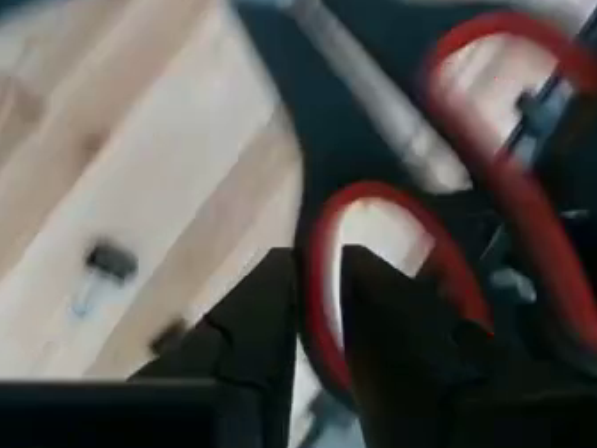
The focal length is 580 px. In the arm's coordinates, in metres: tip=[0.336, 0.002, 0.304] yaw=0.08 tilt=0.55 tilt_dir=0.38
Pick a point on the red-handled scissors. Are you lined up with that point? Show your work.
Red-handled scissors: pixel (507, 187)
Going straight down, the gripper lands at: (44, 126)
Gap right in the picture ≈ 0.020 m
Gap up in the picture ≈ 0.019 m (measured parallel to the ground, though from here the point appears below the landing spot)
Picture right, in the arm's axes = (cos(yaw), sin(yaw)) = (cos(0.08), sin(0.08)) = (0.997, 0.080)
Picture up, in the arm's axes = (-sin(yaw), cos(yaw)) = (-0.080, 0.997)
Move = gap right × picture right + gap up × picture up = 0.020 × (0.997, 0.080) + 0.019 × (-0.080, 0.997) = (0.018, 0.021) m
Goal = tip + move = (0.336, 0.002) + (0.018, 0.021) = (0.354, 0.023) m
Length of the move = √(0.018² + 0.021²) = 0.028 m
Lined up (within 0.02 m)? 0.028 ≥ 0.02, so no
